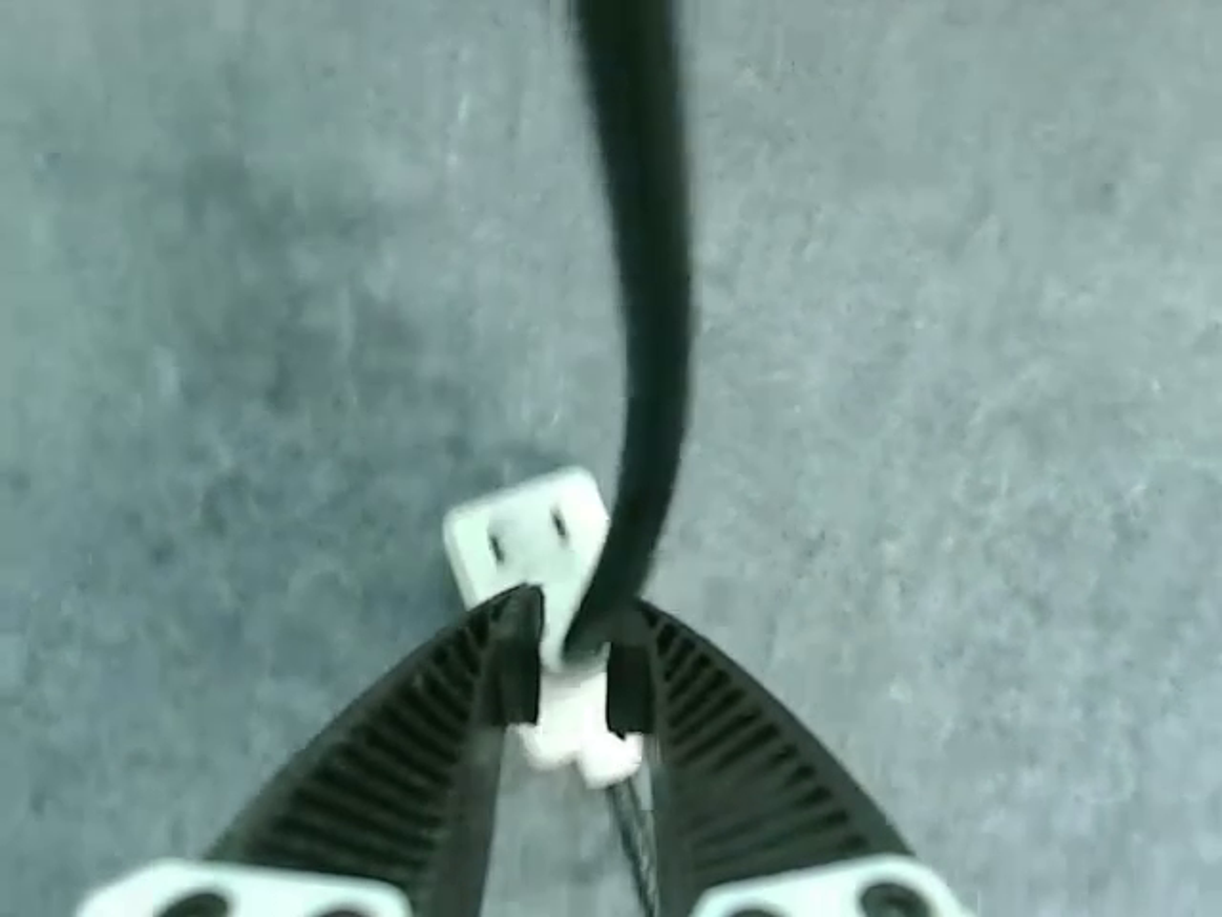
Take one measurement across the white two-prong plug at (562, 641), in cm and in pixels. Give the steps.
Real size ≈ 5.5 cm
Edge pixels: (511, 487), (610, 784)
Size in pixels = √((610 − 511)² + (784 − 487)²) = 313 px
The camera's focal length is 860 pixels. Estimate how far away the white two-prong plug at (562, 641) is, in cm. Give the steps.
Depth = focal length × real size / size in pixels = 860 × 5.5 / 313 = 15.1 cm
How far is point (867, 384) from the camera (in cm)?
16.6
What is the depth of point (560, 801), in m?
0.151
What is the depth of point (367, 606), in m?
0.153
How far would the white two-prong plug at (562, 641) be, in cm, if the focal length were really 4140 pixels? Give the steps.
Depth = focal length × real size / size in pixels = 4140 × 5.5 / 313 = 72.7 cm
